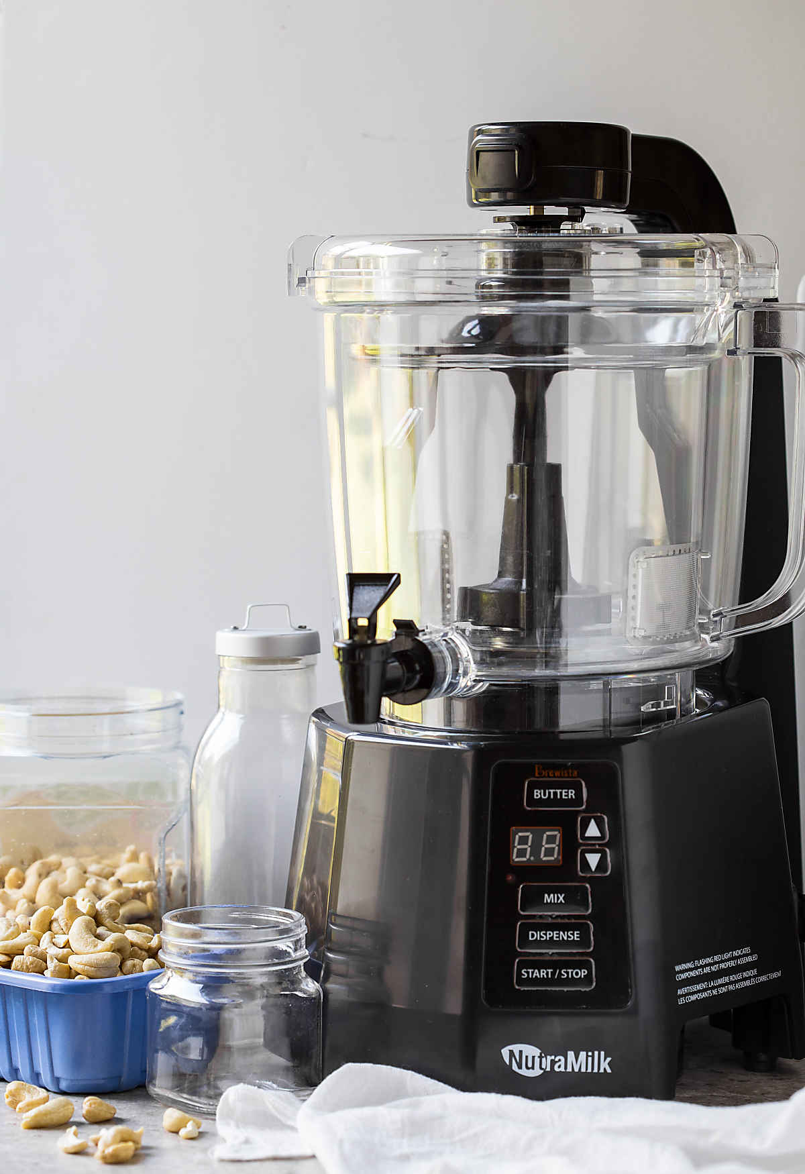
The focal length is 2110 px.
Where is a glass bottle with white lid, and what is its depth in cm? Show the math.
Position in the image: (251, 763)
Edges: (230, 904), (277, 604)
Apparent size = √((277 - 230)² + (904 - 604)²) = 304 px
Real size ≈ 15.5 cm
Distance from the camera = focal length × real size / apparent size = 2110 × 15.5 / 304 = 107.6 cm
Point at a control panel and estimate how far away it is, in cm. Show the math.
Position in the image: (557, 887)
Edges: (554, 763), (557, 1007)
Apparent size = √((557 - 554)² + (1007 - 763)²) = 244 px
Real size ≈ 10.6 cm
Distance from the camera = focal length × real size / apparent size = 2110 × 10.6 / 244 = 91.7 cm
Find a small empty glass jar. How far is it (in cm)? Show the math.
Position in the image: (231, 1006)
Edges: (210, 1112), (252, 905)
Apparent size = √((252 - 210)² + (1112 - 905)²) = 211 px
Real size ≈ 9.5 cm
Distance from the camera = focal length × real size / apparent size = 2110 × 9.5 / 211 = 95.0 cm
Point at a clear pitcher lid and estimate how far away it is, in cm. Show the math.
Position in the image: (535, 268)
Edges: (289, 268), (775, 264)
Apparent size = √((775 - 289)² + (268 - 264)²) = 486 px
Real size ≈ 21.8 cm
Distance from the camera = focal length × real size / apparent size = 2110 × 21.8 / 486 = 94.6 cm
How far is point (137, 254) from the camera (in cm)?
119.7
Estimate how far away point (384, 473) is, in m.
0.995
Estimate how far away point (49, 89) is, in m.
1.191
